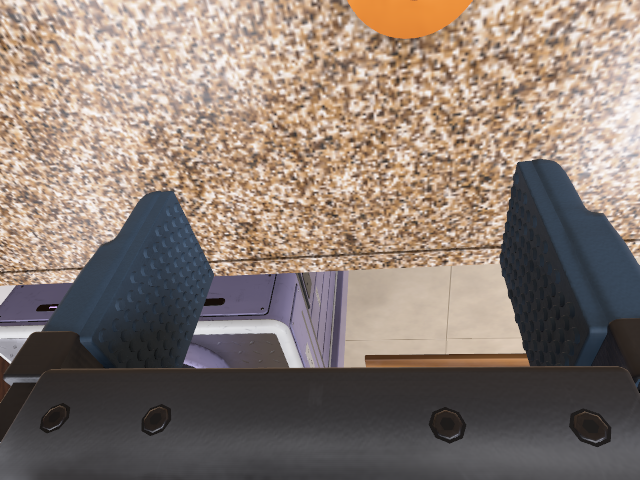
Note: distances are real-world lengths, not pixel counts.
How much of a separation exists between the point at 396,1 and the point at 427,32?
37 mm

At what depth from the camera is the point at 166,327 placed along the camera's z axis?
0.388 feet

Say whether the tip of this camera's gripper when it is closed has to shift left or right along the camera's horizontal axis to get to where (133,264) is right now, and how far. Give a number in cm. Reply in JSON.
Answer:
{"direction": "left", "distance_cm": 5.2}

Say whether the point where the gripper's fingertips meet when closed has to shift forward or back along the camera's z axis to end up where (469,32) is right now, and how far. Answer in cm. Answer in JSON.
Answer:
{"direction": "forward", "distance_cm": 25.2}

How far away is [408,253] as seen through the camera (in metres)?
0.575

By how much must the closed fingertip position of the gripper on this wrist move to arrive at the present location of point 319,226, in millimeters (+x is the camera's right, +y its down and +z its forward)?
(-7, -14, 430)

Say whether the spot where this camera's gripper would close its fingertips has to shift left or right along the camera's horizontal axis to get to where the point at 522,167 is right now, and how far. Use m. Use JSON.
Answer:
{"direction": "right", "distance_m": 0.044}

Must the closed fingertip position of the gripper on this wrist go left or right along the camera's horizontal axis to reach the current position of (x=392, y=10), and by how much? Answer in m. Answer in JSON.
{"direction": "right", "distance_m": 0.054}

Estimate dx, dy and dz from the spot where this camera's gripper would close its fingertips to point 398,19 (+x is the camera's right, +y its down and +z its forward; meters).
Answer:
(0.059, -0.181, 0.230)

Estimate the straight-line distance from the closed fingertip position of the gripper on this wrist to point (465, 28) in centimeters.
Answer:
33.4

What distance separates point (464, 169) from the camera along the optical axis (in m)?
0.482

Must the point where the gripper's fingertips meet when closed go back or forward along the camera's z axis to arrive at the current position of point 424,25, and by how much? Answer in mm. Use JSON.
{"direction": "forward", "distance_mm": 231}

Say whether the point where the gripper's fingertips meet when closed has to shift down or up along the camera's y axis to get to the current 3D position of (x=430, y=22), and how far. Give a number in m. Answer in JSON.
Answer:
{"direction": "up", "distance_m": 0.179}

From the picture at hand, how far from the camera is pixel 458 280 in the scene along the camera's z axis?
1.949 meters

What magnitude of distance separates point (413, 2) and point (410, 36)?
0.027 meters

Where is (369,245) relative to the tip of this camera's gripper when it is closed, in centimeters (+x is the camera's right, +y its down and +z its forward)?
(6.0, 1.2, 44.7)

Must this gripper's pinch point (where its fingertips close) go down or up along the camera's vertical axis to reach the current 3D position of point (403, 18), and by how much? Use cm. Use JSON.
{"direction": "up", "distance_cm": 18.2}

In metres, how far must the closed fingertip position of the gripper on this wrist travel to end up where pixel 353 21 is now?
0.320

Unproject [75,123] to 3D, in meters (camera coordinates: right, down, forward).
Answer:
(-0.276, -0.132, 0.485)

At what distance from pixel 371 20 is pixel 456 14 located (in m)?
0.070
